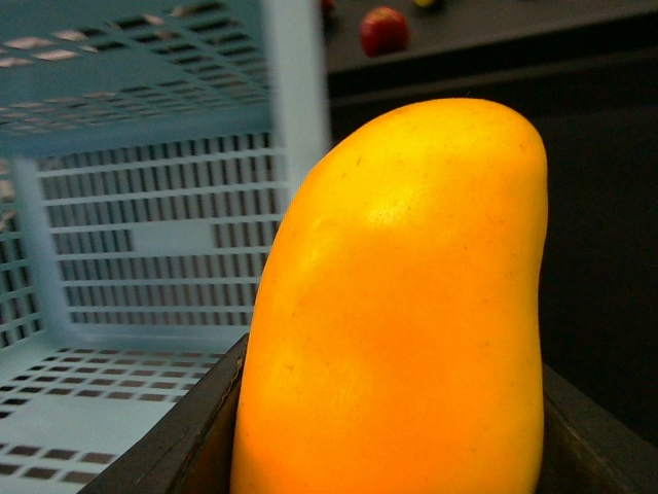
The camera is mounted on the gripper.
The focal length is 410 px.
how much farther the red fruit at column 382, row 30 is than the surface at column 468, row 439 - 687 millimetres.
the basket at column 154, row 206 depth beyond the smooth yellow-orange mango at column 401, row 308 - 302 millimetres.
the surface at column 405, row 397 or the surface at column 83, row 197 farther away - The surface at column 83, row 197.
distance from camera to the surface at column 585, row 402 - 72 millimetres.
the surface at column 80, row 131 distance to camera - 347 millimetres.
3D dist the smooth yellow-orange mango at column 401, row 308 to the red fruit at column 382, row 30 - 806 millimetres.
